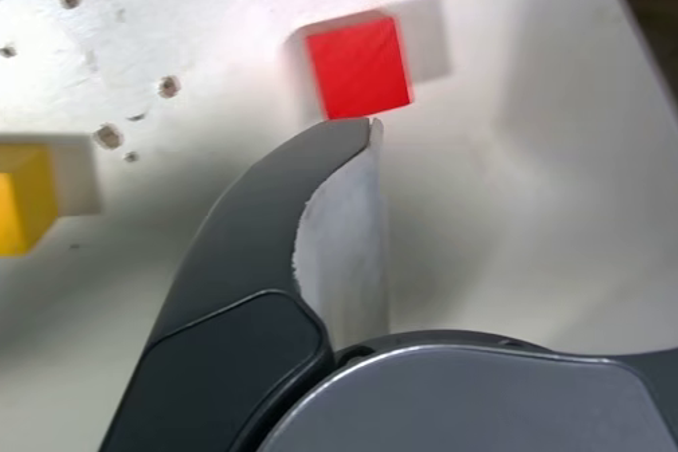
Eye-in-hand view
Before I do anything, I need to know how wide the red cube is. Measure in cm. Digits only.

4.0

